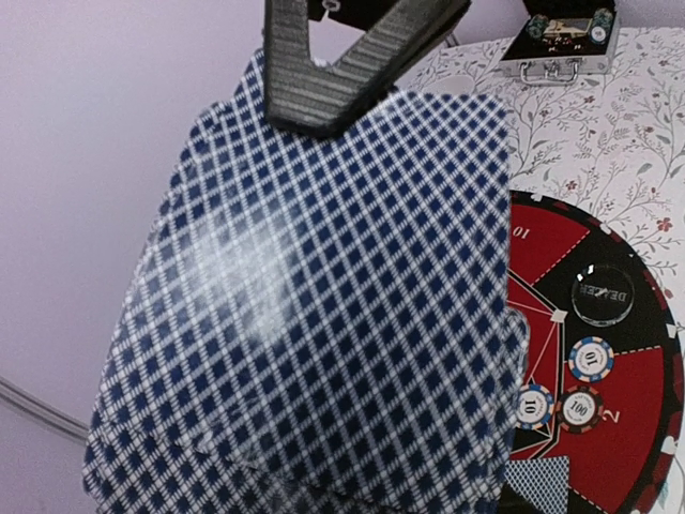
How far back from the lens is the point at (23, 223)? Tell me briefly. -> I'd say 40.5 cm.
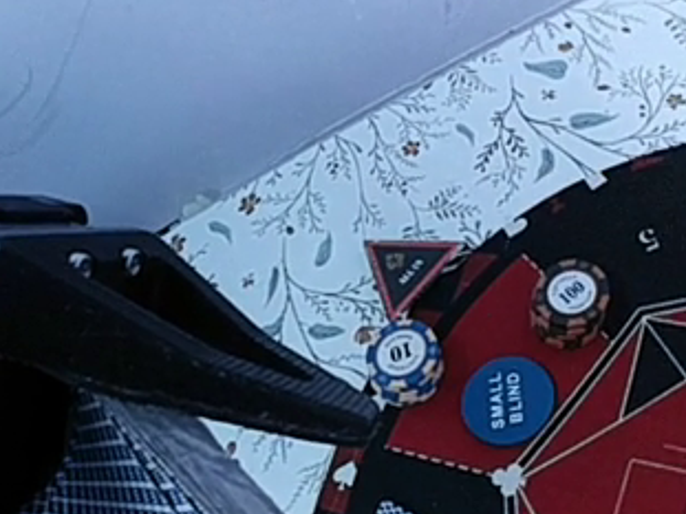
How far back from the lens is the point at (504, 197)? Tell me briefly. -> I'd say 45.6 cm.
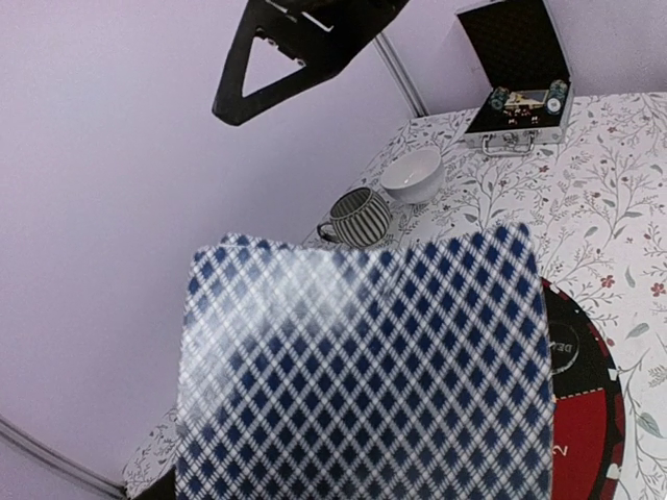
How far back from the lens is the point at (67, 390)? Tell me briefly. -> I'd say 46.6 cm.
